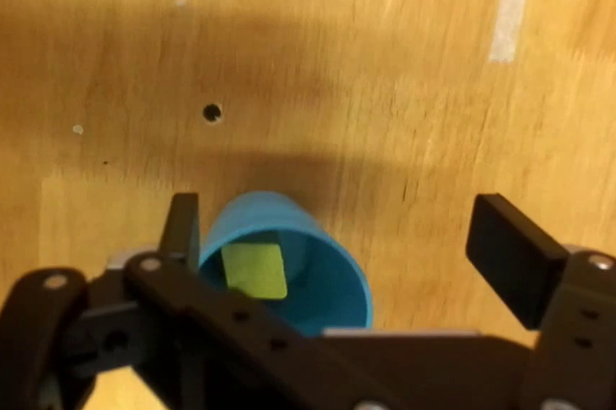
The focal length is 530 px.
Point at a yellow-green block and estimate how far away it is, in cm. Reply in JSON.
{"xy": [253, 262], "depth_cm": 22.3}
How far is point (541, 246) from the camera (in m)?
0.13
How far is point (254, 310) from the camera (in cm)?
9.3
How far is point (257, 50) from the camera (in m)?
0.26
